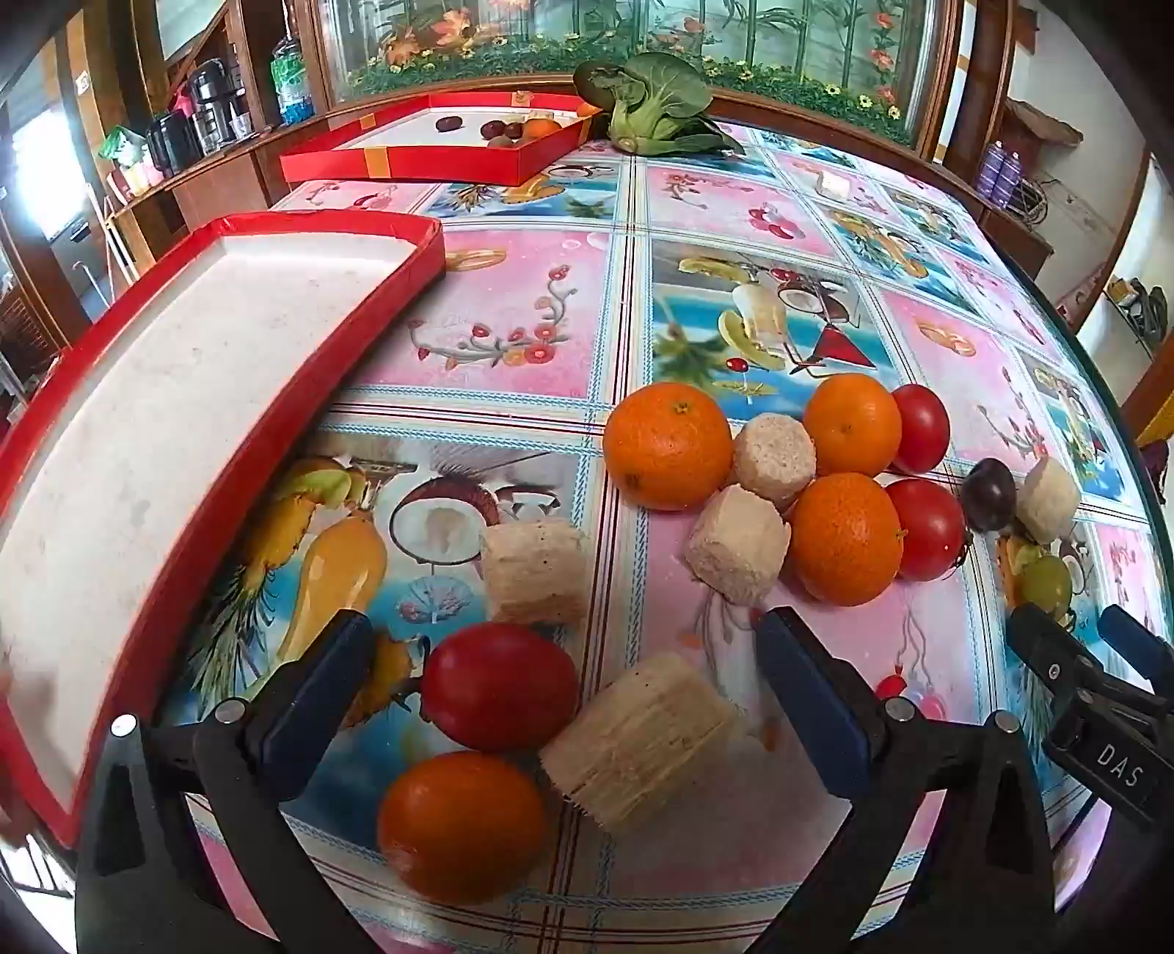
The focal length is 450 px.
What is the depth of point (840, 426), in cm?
12.4
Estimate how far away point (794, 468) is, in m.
0.11
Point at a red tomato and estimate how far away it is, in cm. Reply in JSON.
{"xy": [499, 687], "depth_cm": 8.1}
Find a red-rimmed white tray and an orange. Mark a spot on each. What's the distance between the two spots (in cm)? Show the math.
Red-rimmed white tray: pixel (287, 303), depth ≈ 18.7 cm
Orange: pixel (666, 439), depth ≈ 11.1 cm
Difference in the image plane ≈ 18.6 cm
Depth difference = 18.7 − 11.1 = 7.6 cm
Total distance = √(difference in the image plane² + depth difference²) = √(18.6² + 7.6²) = 20.1 cm
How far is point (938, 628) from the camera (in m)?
0.10
